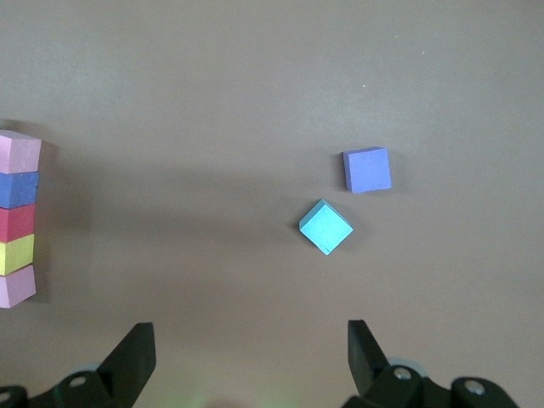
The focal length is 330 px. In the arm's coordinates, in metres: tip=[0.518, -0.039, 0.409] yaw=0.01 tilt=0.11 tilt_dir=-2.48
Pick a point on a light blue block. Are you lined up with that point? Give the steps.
Light blue block: at (324, 225)
Going straight down, the gripper lands at: (286, 196)
Error right in the picture ≈ 0.062 m
Error up in the picture ≈ -0.039 m
Picture right, in the arm's axes = (cos(yaw), sin(yaw)) = (cos(0.01), sin(0.01)) = (1.000, 0.010)
Picture up, in the arm's axes = (-sin(yaw), cos(yaw)) = (-0.010, 1.000)
Move = error right × picture right + error up × picture up = 0.062 × (1.000, 0.010) + (-0.039) × (-0.010, 1.000) = (0.062, -0.038) m
Target = tip + move = (0.518, -0.039) + (0.062, -0.038) = (0.580, -0.077) m
Length of the move = √(0.062² + (-0.038)²) = 0.073 m
Lined up (within 0.02 m)? 0.073 ≥ 0.02, so no
